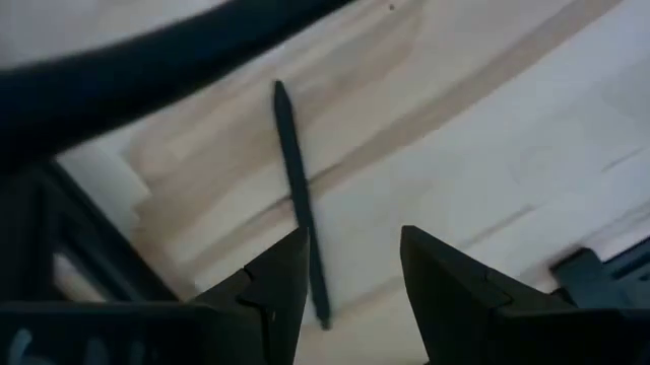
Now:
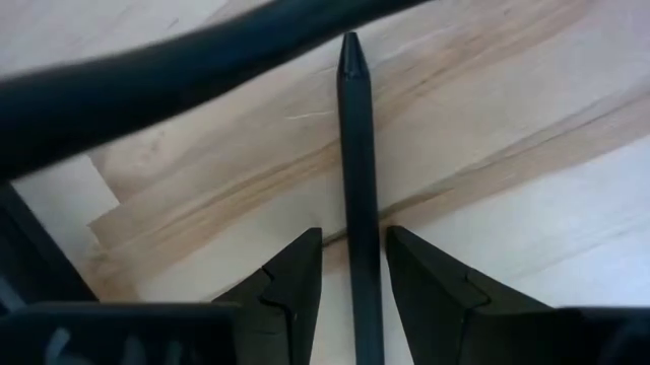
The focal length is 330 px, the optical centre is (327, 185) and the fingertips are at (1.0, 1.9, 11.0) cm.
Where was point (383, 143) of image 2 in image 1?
[307, 136]
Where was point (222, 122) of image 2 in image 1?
[209, 135]
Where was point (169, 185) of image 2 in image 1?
[181, 177]
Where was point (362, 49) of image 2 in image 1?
[284, 87]
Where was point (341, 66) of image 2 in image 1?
[273, 98]
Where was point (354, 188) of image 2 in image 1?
[290, 165]
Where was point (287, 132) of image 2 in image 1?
[249, 137]
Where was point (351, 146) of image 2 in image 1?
[286, 144]
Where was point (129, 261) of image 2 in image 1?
[159, 228]
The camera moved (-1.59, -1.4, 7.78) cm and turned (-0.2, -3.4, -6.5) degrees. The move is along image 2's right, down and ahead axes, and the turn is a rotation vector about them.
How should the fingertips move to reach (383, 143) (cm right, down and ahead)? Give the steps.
Same point in image 1: (307, 136)
Lens distortion: small
Without the rotation = (307, 136) rotated by (0.2, 3.4, 6.5) degrees = (332, 134)
Shift in x = 332 - 383 = -51 px
Pixels from centre = 332 - 327 = 5 px
Depth = (focal length × move right - pixels from centre × move ahead) / shift = (330 × (-1.59) - 5 × 7.78) / (-51) = (-524.7 - 38.9) / (-51) = -563.6 / (-51) = 11.1 cm
Right of the camera = (x - centre x) × depth / focal length = (383 - 327) × 11.1 / 330 = 1.9 cm
Down from the camera = (y - centre y) × depth / focal length = (143 - 185) × 11.1 / 330 = -1.4 cm
From the fingertips = (right, down, depth) - fingertips = (1.9, -1.4, 11.1) - (1.0, 1.9, 11.0) = (0.9, -3.3, 0.1) cm
If I closed now, would that point be between the fingertips? no
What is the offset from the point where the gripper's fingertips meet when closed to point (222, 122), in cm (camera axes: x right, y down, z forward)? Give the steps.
Same point in image 1: (209, 135)
Lens distortion: small, but the point shifts too little to triangulate reliably
Depth ≈ 10.4 cm
Right of the camera = (x - centre x) × depth / focal length = (222 - 327) × 10.4 / 330 = -3.3 cm
Down from the camera = (y - centre y) × depth / focal length = (122 - 185) × 10.4 / 330 = -2.0 cm
From the fingertips = (right, down, depth) - fingertips = (-3.3, -2.0, 10.4) - (1.0, 1.9, 11.0) = (-4.3, -3.9, -0.6) cm
If I closed now, would that point be between the fingertips? no
